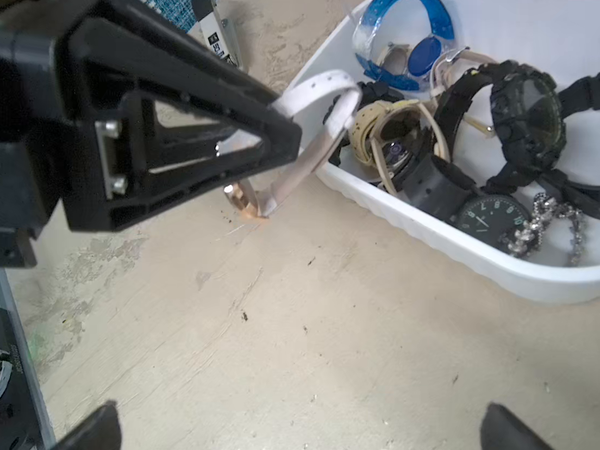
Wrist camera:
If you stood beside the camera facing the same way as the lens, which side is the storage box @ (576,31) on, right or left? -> right
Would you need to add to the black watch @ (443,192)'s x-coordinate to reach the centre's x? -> no
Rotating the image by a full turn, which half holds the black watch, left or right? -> right
